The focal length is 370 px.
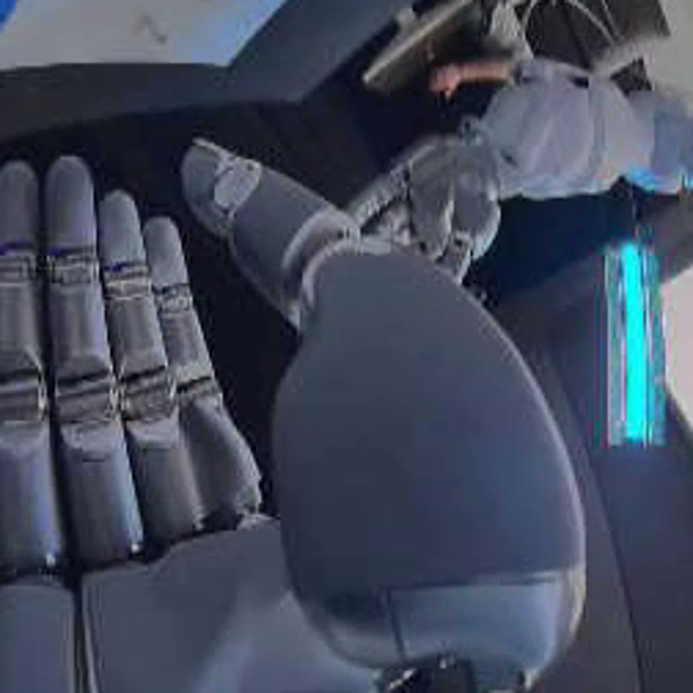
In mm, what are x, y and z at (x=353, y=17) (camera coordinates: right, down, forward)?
(28, -399, 482)

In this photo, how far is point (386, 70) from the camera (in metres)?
1.64

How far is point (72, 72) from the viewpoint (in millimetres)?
180

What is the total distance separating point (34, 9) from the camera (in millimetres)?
111

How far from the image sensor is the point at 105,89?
0.23 m

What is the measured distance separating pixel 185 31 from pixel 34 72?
5.27 inches

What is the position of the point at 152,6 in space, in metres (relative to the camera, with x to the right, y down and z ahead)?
(-0.125, -0.188, 0.186)

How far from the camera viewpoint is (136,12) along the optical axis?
0.584 ft

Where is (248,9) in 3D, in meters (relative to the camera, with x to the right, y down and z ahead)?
(-0.081, -0.252, 0.280)

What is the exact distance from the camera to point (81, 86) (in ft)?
0.66

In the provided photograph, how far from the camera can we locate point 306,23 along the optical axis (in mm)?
401

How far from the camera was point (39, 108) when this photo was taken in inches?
7.18

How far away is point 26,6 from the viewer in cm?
10.5
